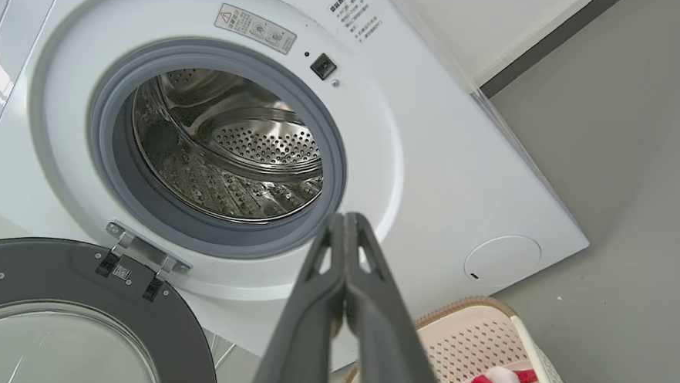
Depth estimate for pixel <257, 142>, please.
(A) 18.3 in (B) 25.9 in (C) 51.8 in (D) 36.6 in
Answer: D
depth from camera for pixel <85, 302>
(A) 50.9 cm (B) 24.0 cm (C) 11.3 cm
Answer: A
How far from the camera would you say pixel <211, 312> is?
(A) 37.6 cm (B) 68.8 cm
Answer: B
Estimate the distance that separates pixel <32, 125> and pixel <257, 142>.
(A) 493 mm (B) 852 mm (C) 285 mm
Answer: A
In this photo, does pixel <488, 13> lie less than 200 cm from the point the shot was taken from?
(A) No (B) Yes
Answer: B
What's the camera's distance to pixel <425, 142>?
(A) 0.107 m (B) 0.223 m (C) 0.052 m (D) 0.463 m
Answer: D
